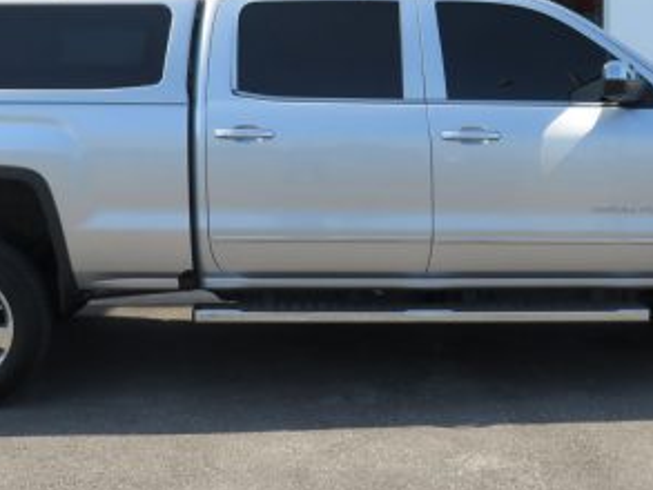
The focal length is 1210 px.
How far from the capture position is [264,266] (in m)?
5.94

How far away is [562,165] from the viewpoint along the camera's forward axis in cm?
583

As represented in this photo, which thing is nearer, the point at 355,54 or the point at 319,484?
the point at 319,484

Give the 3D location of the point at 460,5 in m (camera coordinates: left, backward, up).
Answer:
(-0.67, -6.01, 1.20)

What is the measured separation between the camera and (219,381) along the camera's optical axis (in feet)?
20.8

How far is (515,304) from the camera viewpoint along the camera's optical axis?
19.7 feet

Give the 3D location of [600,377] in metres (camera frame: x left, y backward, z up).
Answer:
(-1.41, -6.37, -0.67)

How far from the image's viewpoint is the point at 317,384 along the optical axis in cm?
626

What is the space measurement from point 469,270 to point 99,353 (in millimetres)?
2242

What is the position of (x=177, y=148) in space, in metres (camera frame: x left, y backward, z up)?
(0.71, -5.72, 0.46)

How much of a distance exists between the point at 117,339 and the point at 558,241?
2766 mm

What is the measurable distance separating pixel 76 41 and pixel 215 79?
720mm

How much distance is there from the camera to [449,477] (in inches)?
197

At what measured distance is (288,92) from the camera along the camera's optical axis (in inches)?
231

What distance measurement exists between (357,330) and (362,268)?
54.2 inches

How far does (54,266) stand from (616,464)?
294cm

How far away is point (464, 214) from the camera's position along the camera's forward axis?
19.2 feet

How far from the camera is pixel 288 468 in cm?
511

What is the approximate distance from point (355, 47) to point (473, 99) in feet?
2.09

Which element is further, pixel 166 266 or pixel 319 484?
pixel 166 266
